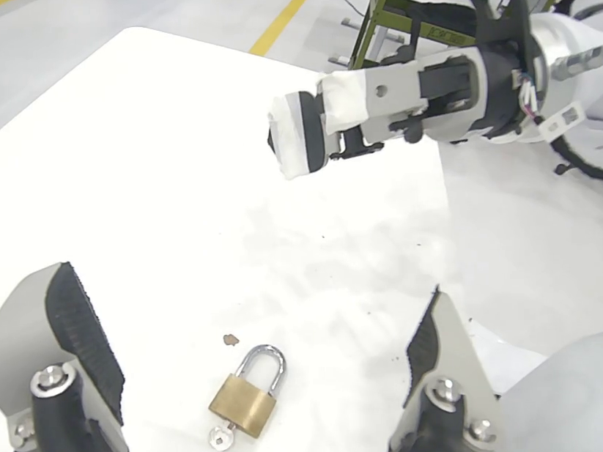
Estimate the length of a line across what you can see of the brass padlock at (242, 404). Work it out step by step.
Real span ≈ 9.6 cm
Opposite edges: (219, 450), (272, 347)
Apparent span = sqrt((272 - 219)^2 + (450 - 347)^2) = 116 px
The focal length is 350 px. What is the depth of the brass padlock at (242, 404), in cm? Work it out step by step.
Distance = focal length * real span / apparent span = 350 * 9.6 / 116 = 29.0 cm
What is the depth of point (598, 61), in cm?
16.9
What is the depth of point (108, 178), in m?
0.405
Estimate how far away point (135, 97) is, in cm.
50.6
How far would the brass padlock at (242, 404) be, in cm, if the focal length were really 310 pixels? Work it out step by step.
Distance = focal length * real span / apparent span = 310 * 9.6 / 116 = 25.7 cm
